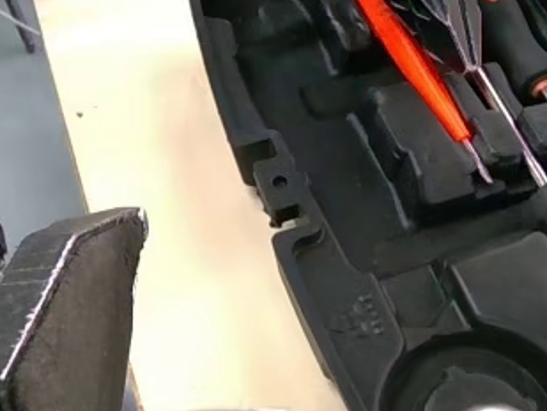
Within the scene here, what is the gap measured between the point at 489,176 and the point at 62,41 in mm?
173

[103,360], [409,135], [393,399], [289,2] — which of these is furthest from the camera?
[289,2]

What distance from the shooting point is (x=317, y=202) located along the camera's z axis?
24.0cm

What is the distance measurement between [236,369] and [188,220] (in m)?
0.054

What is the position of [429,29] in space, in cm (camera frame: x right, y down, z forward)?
(5.6, -6.3, 24.9)

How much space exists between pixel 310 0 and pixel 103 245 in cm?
21.7

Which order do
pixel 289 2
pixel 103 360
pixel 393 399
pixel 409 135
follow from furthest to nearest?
pixel 289 2 > pixel 409 135 > pixel 393 399 > pixel 103 360

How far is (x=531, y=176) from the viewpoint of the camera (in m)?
0.237

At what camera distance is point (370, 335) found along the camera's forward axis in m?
0.198

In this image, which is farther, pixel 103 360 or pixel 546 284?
pixel 546 284

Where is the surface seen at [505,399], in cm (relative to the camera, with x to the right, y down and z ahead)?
(6.5, 5.4, 19.2)

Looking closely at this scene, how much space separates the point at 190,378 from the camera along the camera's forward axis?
0.206 m

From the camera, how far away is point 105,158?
0.250m

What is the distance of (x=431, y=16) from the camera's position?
246 mm

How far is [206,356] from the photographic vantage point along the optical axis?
0.687 feet

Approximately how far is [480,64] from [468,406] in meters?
0.122

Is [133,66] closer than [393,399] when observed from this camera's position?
No

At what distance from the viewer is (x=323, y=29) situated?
0.905 feet

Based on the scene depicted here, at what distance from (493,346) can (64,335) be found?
0.525ft

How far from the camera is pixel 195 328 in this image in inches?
8.43

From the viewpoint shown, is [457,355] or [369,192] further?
[369,192]

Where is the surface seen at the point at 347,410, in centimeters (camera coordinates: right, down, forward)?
(2.0, 5.4, 18.5)

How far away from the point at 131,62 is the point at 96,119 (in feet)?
0.100
